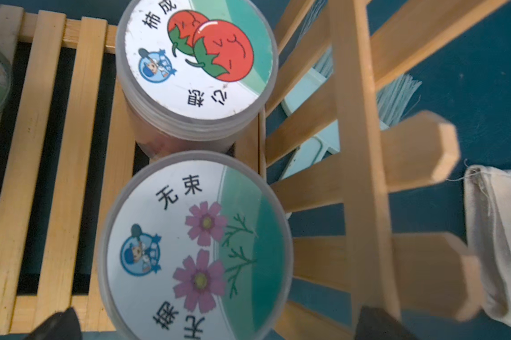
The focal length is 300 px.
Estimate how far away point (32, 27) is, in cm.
23.7
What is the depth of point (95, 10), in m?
0.268
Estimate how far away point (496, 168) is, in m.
0.296
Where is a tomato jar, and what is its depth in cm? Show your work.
Pixel: (194, 38)
Endpoints: (116, 71), (277, 58)
Apparent size = √((277 − 116)² + (71 − 58)²) = 162 px
Actual size ≈ 8.3 cm
Depth = focal length × actual size / apparent size = 300 × 8.3 / 162 = 15.4 cm
